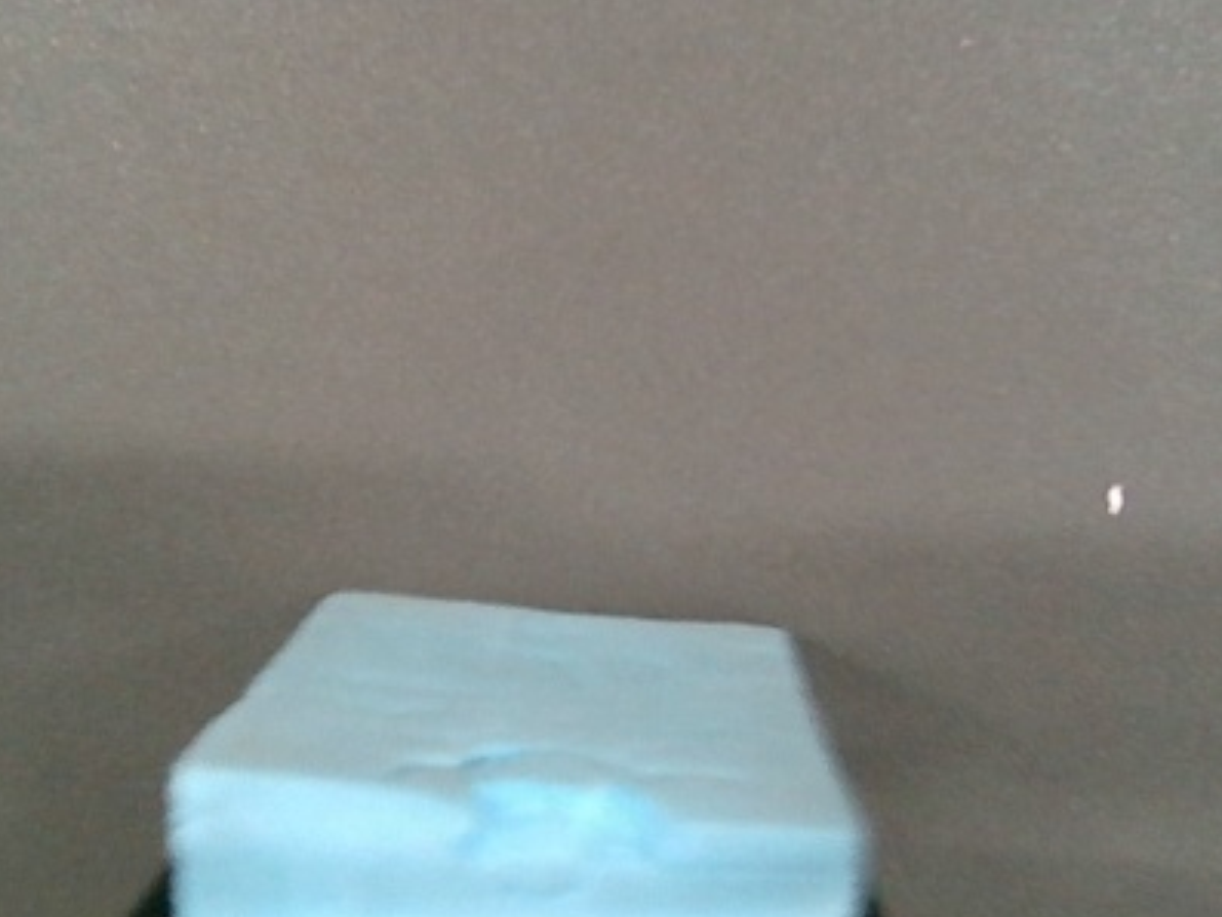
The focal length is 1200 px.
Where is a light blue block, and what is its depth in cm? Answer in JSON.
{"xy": [524, 869], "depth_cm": 10.1}
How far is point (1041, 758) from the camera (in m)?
0.160
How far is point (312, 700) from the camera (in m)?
0.119
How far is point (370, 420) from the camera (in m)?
0.155
